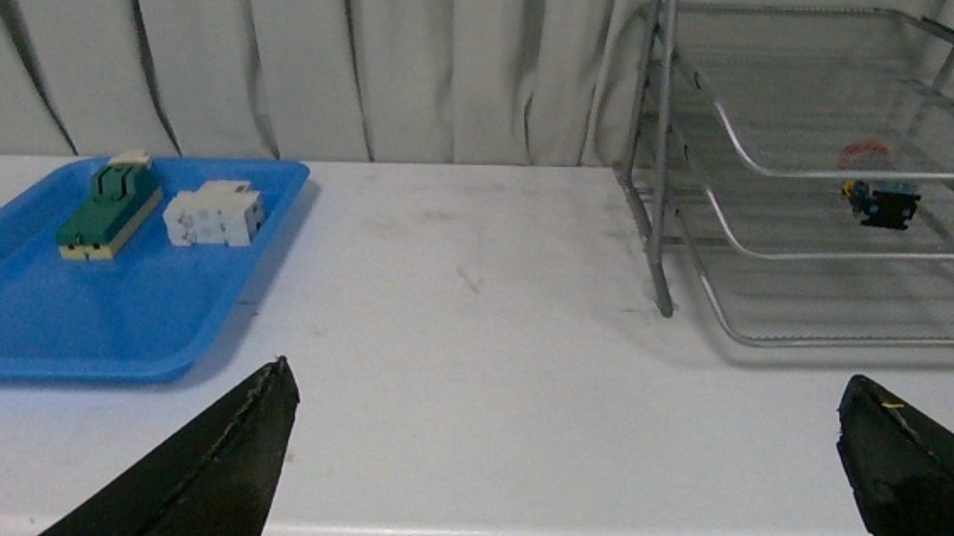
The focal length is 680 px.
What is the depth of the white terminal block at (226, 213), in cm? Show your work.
True size: about 8.4 cm
Edge pixels: (164, 213), (263, 213)
Apparent size = 263 - 164 = 99 px
Distance = focal length * true size / apparent size = 680 * 8.4 / 99 = 57.7 cm
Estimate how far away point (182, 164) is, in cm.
69.8
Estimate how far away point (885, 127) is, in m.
0.693
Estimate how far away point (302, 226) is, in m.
0.644
